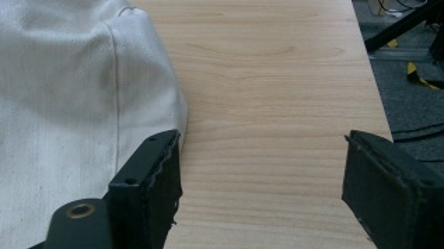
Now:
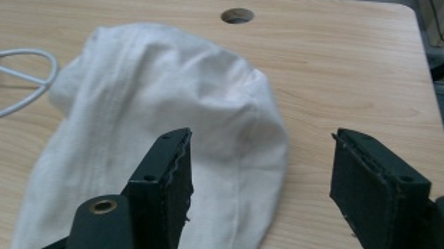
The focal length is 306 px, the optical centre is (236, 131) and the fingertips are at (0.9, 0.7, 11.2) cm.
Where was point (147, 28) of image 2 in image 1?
out of view
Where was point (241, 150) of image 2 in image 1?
[115, 103]
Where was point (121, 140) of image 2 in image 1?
out of view
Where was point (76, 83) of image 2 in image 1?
out of view
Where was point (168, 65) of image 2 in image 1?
out of view
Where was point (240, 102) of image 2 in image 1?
[91, 33]
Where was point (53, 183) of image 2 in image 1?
out of view
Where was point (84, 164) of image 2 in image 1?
out of view
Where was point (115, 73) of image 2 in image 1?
out of view
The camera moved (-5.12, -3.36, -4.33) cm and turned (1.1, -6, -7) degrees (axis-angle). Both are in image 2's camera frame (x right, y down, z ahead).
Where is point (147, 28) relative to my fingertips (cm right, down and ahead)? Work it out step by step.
Match in image 1: out of view, so can't triangulate
Estimated depth ≈ 19.9 cm
Right of the camera = (x - centre x) × depth / focal length = (147 - 236) × 19.9 / 306 = -5.8 cm
Down from the camera = (y - centre y) × depth / focal length = (28 - 131) × 19.9 / 306 = -6.7 cm
Offset = (right, down, depth) - fingertips = (-5.8, -6.7, 19.9) - (0.9, 0.7, 11.2) = (-6.7, -7.4, 8.7) cm
Is that point where the fingertips would close? no
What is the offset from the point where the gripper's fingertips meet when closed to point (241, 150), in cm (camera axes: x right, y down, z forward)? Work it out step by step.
Match in image 1: (115, 103)
Lens distortion: small
Corrected for the turn = (115, 103) rotated by (-1.1, 6, 7) degrees = (155, 98)
Parallax in x = 155 - 241 = -86 px
Pixels from centre = 155 - 236 = -81 px
Depth = (focal length × move right - pixels from centre × move ahead) / parallax = (306 × (-5.12) - (-81) × (-4.33)) / (-86) = (-1566.72 - 350.73) / (-86) = -1917.45 / (-86) = 22.3 cm
Right of the camera = (x - centre x) × depth / focal length = (241 - 236) × 22.3 / 306 = 0.4 cm
Down from the camera = (y - centre y) × depth / focal length = (150 - 131) × 22.3 / 306 = 1.4 cm
Offset = (right, down, depth) - fingertips = (0.4, 1.4, 22.3) - (0.9, 0.7, 11.2) = (-0.5, 0.7, 11.1) cm
Is that point where the fingertips would close? no
